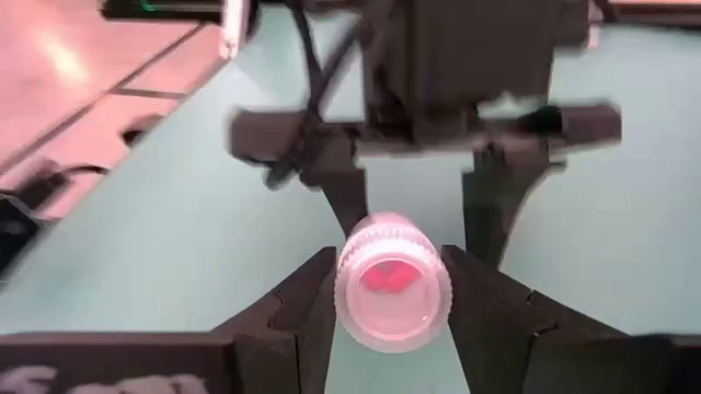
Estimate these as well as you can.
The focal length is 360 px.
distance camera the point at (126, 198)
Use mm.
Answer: 269 millimetres.
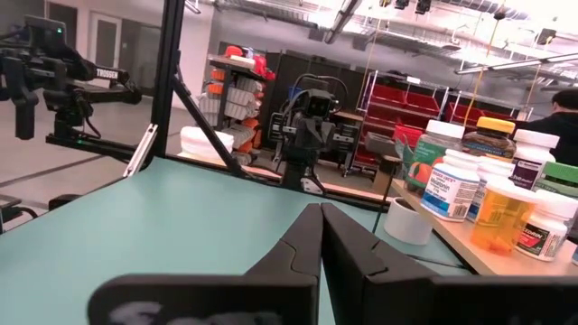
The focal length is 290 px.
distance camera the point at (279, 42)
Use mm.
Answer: 4936 millimetres.
